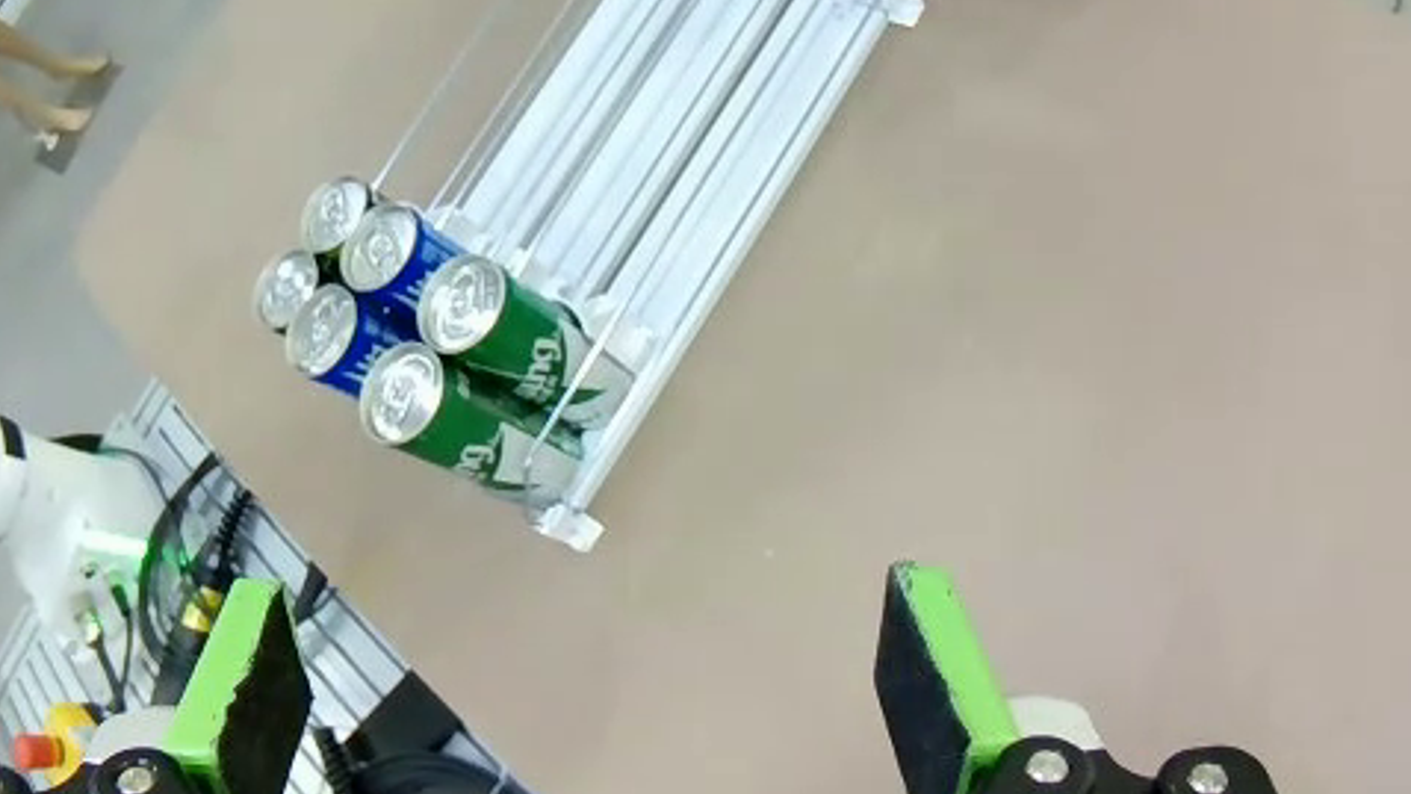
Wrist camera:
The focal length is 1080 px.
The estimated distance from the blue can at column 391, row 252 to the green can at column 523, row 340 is 0.092 metres.
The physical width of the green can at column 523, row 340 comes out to 0.048 metres.
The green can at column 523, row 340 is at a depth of 0.518 metres.
